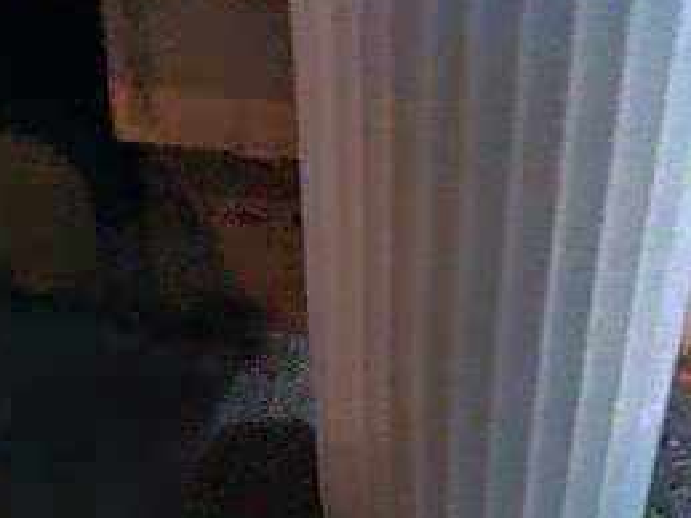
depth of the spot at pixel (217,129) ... 983 millimeters
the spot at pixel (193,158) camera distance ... 1043 millimeters
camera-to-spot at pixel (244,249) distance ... 1096 millimeters
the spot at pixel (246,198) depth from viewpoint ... 1057 millimeters
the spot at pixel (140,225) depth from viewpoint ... 1102 millimeters
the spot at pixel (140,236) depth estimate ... 1110 millimeters
